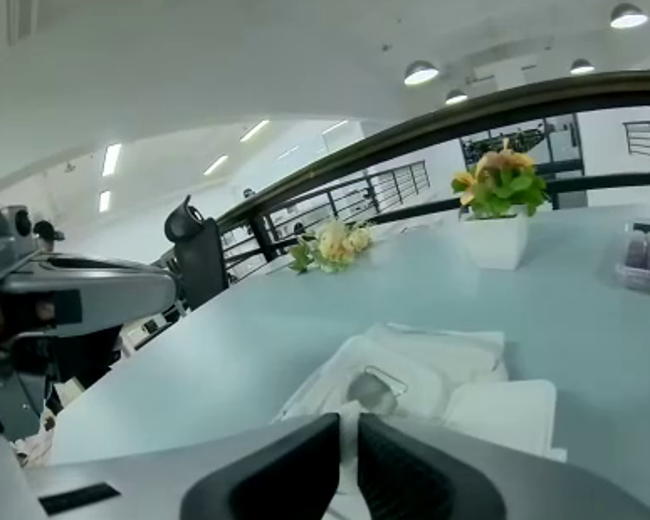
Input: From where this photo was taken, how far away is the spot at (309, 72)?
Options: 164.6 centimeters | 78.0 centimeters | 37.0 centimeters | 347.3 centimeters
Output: 347.3 centimeters
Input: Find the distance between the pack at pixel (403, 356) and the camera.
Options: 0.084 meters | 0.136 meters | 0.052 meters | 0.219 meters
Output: 0.136 meters
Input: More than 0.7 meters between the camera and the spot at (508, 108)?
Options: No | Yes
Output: No
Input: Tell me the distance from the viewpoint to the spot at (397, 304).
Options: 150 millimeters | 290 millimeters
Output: 290 millimeters
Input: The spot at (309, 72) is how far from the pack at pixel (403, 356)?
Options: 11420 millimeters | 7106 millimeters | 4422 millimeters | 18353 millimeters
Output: 4422 millimeters
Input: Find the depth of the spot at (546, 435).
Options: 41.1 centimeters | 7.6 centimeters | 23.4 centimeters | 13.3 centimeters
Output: 7.6 centimeters
